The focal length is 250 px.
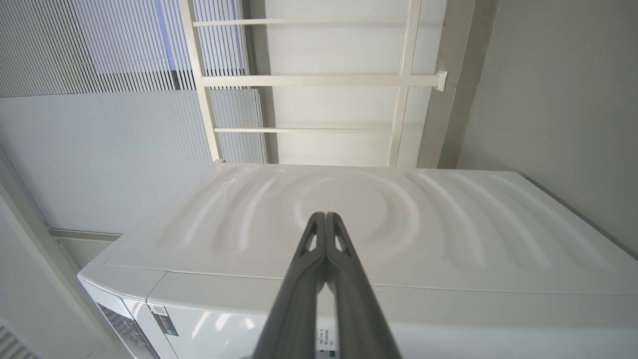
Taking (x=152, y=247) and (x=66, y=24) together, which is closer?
(x=152, y=247)

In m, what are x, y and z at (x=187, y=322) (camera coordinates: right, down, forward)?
(-0.158, 0.174, 0.294)

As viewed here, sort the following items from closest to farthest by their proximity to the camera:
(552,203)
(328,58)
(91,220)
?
(552,203)
(328,58)
(91,220)

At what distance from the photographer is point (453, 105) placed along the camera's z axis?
846 mm

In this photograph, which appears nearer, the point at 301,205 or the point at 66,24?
the point at 301,205

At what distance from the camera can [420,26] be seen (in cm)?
87.6

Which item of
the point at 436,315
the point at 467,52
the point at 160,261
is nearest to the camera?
the point at 436,315

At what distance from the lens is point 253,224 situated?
0.42 m

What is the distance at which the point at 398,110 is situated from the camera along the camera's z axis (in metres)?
0.92

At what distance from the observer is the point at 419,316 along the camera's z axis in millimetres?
266

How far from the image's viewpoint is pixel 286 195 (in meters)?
0.51

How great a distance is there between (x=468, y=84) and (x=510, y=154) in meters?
0.29

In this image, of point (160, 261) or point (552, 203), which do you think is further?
point (552, 203)

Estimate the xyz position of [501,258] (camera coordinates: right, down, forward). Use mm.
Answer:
(257, 109, 334)

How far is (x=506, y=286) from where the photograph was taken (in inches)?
11.59

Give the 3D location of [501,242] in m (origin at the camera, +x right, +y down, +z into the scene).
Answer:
(0.276, 0.094, 0.360)

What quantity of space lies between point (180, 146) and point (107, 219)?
705mm

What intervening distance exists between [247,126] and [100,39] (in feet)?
2.23

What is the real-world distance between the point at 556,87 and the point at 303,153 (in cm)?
82.9

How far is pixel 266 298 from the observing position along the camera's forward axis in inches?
11.44

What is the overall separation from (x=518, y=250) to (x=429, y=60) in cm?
80.0

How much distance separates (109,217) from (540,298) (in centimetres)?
177.0

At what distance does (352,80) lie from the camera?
89.2 centimetres
